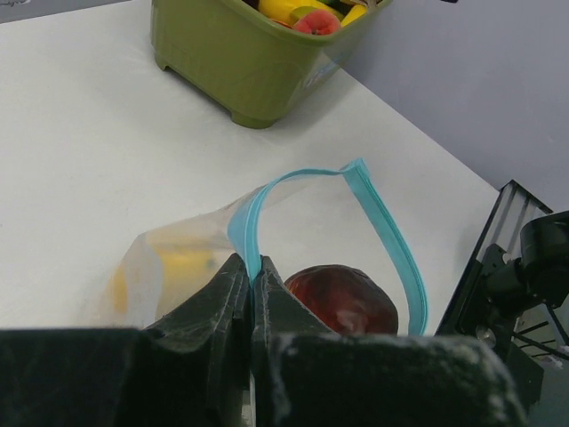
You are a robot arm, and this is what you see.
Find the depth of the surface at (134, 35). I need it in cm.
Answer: About 60.1 cm.
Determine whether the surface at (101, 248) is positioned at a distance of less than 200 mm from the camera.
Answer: no
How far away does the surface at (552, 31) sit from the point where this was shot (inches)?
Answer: Looks like 24.0 in.
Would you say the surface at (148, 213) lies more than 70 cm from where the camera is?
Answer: no
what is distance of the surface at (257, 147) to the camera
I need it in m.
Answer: It's 0.557 m away.
